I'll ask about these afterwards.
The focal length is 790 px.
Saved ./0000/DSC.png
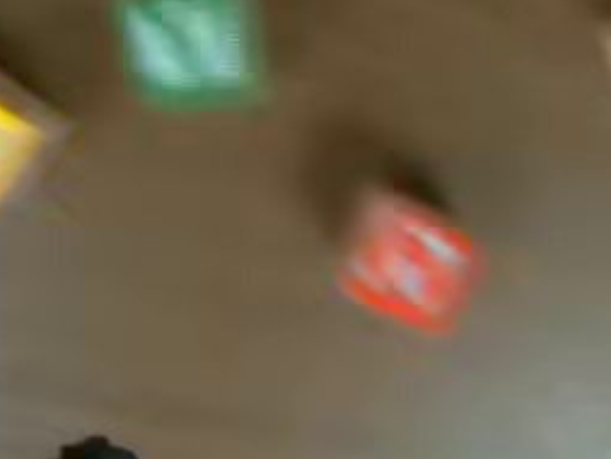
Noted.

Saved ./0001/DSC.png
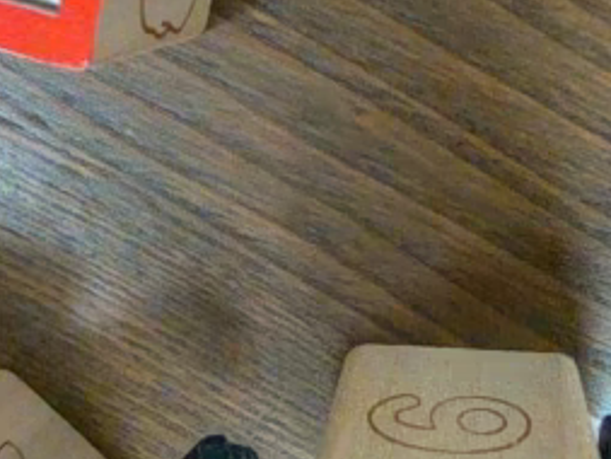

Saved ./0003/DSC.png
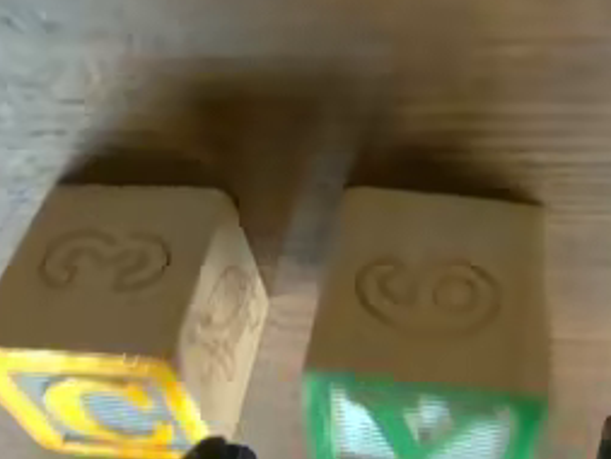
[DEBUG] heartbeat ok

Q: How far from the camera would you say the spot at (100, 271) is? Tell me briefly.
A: Roughly 10.8 centimeters from the viewpoint.
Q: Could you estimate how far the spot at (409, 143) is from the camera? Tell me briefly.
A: Depth: 10.0 centimeters.
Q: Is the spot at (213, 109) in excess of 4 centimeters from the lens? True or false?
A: True.
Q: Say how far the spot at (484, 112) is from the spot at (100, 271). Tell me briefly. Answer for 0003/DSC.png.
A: approx 5.4 centimeters
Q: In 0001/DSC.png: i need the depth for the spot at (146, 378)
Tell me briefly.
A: 11.3 centimeters or so.
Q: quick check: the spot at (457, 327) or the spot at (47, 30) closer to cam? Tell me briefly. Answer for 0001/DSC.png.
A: The spot at (47, 30), it seems.
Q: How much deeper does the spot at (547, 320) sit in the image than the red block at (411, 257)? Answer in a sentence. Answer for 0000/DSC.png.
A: It's 3.7 centimeters deeper.
